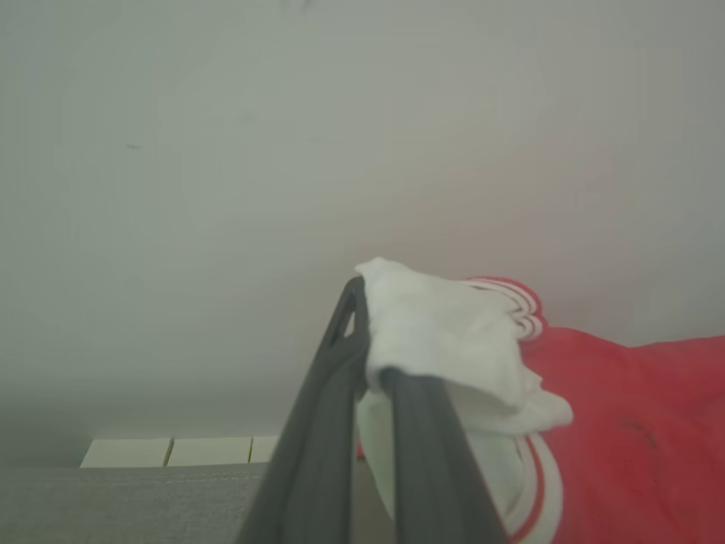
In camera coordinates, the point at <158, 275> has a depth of 31.3 centimetres.
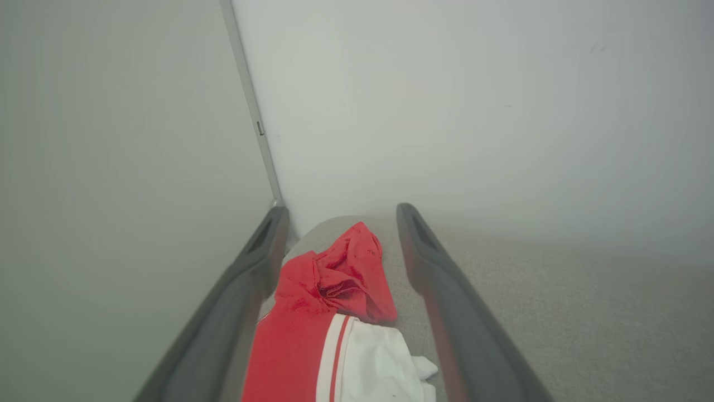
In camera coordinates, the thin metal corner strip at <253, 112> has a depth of 71.7 centimetres.
